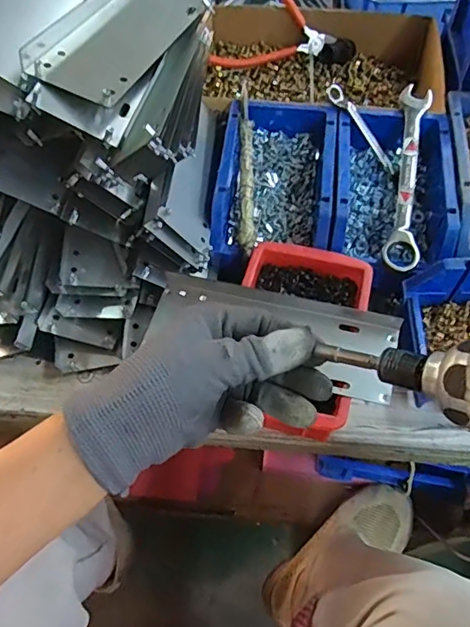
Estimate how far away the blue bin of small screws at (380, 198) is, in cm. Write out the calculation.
Edges: (399, 112), (387, 312)
Physical size ≈ 18.0 cm
Size in the image = sqrt((399 - 387)^2 + (312 - 112)^2) = 200 px
Focal length ≈ 500 px
Distance = focal length * physical size / size in the image = 500 * 18.0 / 200 = 45.0 cm
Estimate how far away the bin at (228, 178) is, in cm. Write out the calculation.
Edges: (251, 101), (241, 278)
Physical size ≈ 16.5 cm
Size in the image = sqrt((251 - 241)^2 + (278 - 101)^2) = 177 px
Distance = focal length * physical size / size in the image = 500 * 16.5 / 177 = 46.6 cm
